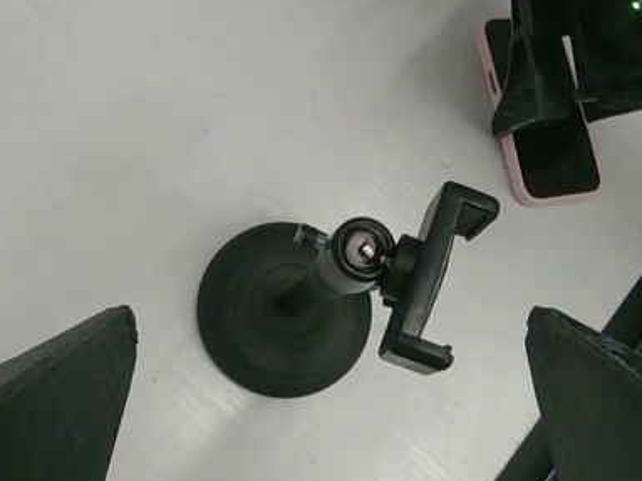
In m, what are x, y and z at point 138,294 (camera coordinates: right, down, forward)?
(-0.112, 0.033, 0.407)

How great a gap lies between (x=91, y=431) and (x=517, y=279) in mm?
394

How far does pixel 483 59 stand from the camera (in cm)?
50.7

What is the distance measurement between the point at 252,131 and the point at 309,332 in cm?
14.3

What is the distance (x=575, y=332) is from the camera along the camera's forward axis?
12.2 centimetres

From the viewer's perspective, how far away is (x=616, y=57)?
0.404 meters

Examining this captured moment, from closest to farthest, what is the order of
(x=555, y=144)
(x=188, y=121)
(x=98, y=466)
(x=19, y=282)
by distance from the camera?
(x=98, y=466), (x=19, y=282), (x=188, y=121), (x=555, y=144)

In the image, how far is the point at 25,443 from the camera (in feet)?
0.324

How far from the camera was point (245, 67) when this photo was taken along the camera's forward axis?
0.463 meters

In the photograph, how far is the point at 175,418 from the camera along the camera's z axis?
15.49 inches

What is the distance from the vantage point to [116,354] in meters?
0.138

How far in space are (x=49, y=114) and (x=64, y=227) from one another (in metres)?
0.075

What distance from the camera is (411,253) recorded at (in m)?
0.258

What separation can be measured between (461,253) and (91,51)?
0.945 feet

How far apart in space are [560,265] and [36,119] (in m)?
0.376

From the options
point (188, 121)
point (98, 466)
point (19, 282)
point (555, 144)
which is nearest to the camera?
point (98, 466)

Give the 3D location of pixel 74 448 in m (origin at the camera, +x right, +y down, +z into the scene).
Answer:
(-0.043, 0.037, 0.116)

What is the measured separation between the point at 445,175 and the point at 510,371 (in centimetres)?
14.7

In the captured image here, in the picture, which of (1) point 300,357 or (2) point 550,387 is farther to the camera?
(1) point 300,357

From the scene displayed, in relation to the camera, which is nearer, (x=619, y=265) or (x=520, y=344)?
(x=520, y=344)

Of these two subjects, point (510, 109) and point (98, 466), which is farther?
point (510, 109)

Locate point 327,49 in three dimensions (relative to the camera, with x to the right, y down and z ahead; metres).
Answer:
(0.005, -0.140, 0.483)

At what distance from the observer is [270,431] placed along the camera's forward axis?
1.327 ft
